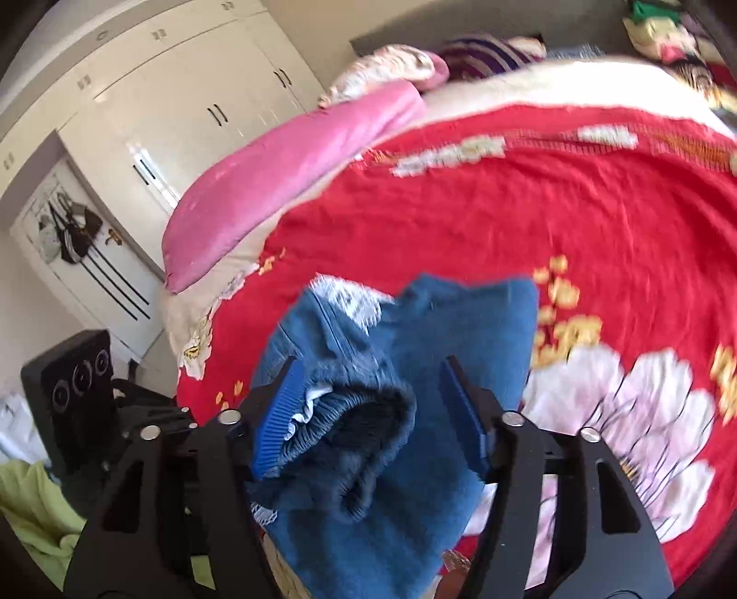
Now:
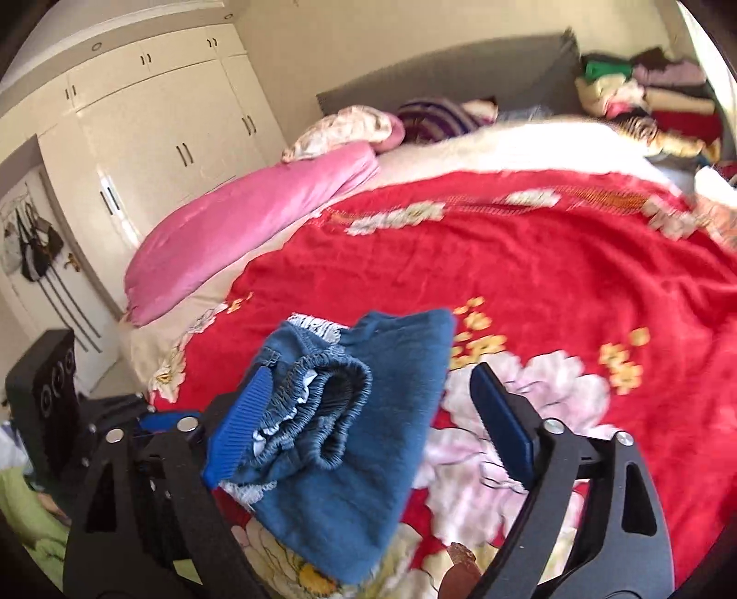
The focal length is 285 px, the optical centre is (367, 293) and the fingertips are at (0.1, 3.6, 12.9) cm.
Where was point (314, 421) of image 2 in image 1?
[335, 459]
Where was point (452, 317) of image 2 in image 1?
[532, 289]
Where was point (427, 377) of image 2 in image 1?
[501, 386]
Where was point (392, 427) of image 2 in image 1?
[446, 460]
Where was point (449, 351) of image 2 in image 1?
[530, 342]
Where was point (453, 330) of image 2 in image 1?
[536, 308]
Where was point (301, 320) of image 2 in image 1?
[330, 289]
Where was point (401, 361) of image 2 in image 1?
[464, 357]
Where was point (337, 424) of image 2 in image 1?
[366, 468]
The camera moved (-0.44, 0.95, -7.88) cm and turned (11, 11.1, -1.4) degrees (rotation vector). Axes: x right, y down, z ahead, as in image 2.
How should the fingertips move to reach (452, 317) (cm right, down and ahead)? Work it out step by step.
Same point in image 1: (532, 289)
Lens distortion: noticeable, but triangulation still works here
Without the rotation = (532, 289) rotated by (-11, -11.1, 1.4) degrees = (466, 346)
Parallax in y = 346 - 317 = 29 px
Pixels from centre = 346 - 293 = 53 px
Depth = (focal length * move down - pixels from centre * move ahead) / parallax = (285 * 0.95 - 53 * (-7.88)) / 29 = (270.75 - (-417.64)) / 29 = 688.39 / 29 = 23.7 cm
Right of the camera ≈ 7.3 cm
Down from the camera ≈ 2.0 cm
From the fingertips = (right, down, depth) - fingertips = (7.3, 2.0, 23.7) - (0.1, 3.6, 12.9) = (7.2, -1.6, 10.8) cm
Is that point where the fingertips would close? no
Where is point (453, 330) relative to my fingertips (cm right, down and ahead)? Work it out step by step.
Same point in image 1: (536, 308)
Lens distortion: noticeable, but triangulation still works here
Without the rotation = (536, 308) rotated by (-11, -11.1, 1.4) degrees = (471, 364)
Parallax in y = 364 - 330 = 34 px
Pixels from centre = 364 - 293 = 71 px
Depth = (focal length * move down - pixels from centre * move ahead) / parallax = (285 * 0.95 - 71 * (-7.88)) / 34 = (270.75 - (-559.48)) / 34 = 830.23 / 34 = 24.4 cm
Right of the camera ≈ 7.7 cm
Down from the camera ≈ 3.2 cm
From the fingertips = (right, down, depth) - fingertips = (7.7, 3.2, 24.4) - (0.1, 3.6, 12.9) = (7.6, -0.4, 11.5) cm
Is that point where the fingertips would close? no
